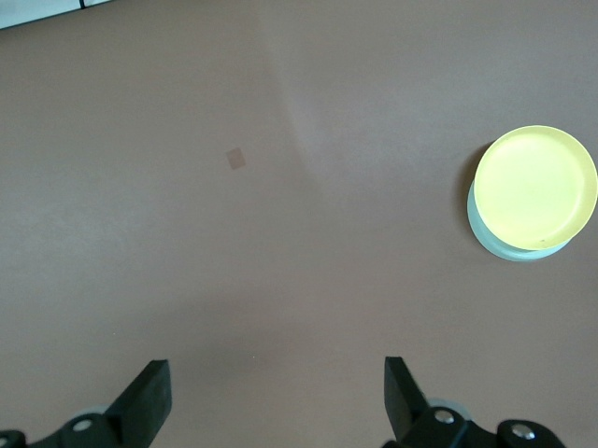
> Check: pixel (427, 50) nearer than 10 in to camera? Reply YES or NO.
NO.
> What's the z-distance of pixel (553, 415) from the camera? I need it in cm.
58 cm.
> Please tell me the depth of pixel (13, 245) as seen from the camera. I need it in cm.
58 cm.
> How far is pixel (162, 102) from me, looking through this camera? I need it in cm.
56 cm.
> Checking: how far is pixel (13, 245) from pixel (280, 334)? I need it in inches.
18 in.
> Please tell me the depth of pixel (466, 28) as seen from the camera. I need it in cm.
55 cm.
